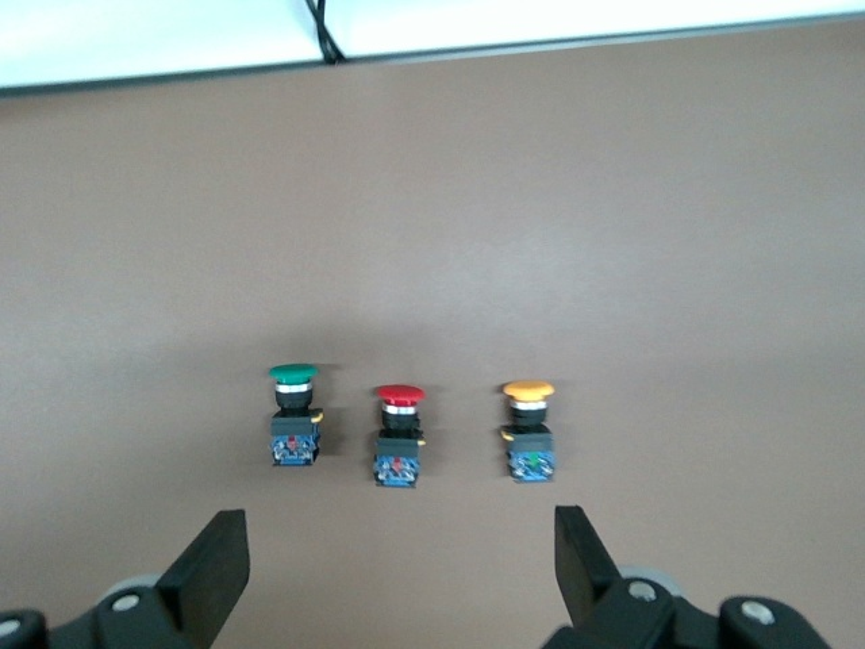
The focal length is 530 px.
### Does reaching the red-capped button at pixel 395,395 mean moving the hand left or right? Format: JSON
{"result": "left"}

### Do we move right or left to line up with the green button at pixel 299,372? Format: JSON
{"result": "left"}

